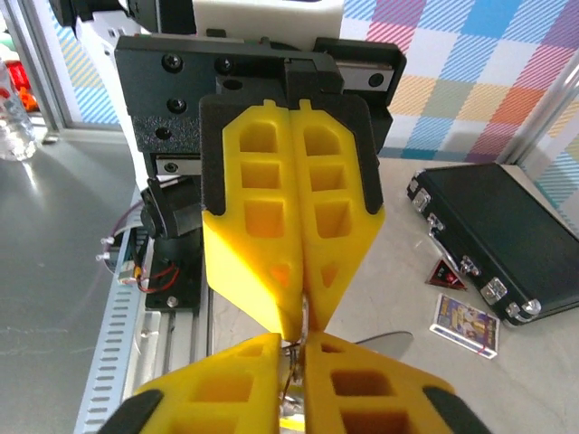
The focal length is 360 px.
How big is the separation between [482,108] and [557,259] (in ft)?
1.279

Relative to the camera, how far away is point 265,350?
7.9 cm

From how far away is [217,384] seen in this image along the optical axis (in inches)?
2.86

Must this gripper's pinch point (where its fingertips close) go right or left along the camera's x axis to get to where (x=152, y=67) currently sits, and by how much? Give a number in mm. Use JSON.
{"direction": "left", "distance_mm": 42}

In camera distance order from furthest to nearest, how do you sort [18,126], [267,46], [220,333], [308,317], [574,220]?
1. [574,220]
2. [18,126]
3. [220,333]
4. [267,46]
5. [308,317]

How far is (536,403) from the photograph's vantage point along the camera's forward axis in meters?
0.455

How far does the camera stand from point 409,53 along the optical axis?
668 mm

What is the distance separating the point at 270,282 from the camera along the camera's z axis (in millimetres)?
88

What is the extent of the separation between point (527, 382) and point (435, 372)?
130mm

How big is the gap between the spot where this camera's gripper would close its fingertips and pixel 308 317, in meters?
0.011

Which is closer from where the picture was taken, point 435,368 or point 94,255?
point 435,368

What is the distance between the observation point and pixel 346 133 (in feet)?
0.346

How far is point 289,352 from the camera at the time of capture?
91 millimetres

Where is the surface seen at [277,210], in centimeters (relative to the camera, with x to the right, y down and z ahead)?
(-0.2, -0.2, 9.5)

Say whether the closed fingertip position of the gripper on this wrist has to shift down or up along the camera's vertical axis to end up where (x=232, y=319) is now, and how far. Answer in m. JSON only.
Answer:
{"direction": "down", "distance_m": 0.099}

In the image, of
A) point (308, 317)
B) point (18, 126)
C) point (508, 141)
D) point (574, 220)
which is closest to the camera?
point (308, 317)

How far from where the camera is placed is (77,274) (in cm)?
48.0

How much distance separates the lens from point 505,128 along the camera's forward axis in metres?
0.834

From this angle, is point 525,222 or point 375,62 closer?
point 375,62

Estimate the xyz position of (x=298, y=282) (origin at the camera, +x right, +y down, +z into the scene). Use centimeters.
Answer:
(0.3, 1.6, 8.9)

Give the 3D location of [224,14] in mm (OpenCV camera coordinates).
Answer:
(-21, -69, 120)

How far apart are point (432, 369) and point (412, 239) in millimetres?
227

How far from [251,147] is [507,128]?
3.042 feet

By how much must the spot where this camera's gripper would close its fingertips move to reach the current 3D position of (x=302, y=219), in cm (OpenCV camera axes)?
(0.3, -3.5, 0.2)

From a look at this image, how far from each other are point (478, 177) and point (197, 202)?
1.729ft

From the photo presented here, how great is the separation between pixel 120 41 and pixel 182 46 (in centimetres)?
1.8
